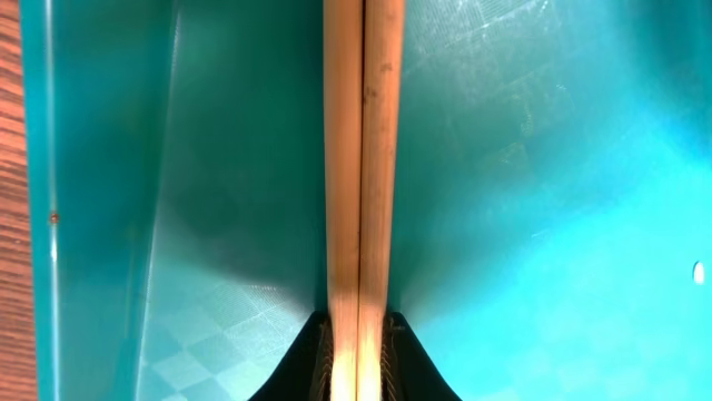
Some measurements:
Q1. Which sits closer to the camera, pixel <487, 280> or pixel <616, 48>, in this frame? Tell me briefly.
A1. Pretty sure it's pixel <616, 48>.

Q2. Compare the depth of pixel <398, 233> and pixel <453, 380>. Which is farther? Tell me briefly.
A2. It's pixel <453, 380>.

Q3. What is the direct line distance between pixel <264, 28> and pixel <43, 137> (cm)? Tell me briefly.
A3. Looks like 4.5 centimetres.

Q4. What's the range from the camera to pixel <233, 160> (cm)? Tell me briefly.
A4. Pixel <233, 160> sits about 8.0 centimetres away.

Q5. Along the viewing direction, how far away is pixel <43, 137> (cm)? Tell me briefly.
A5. Estimated at 6.5 centimetres.

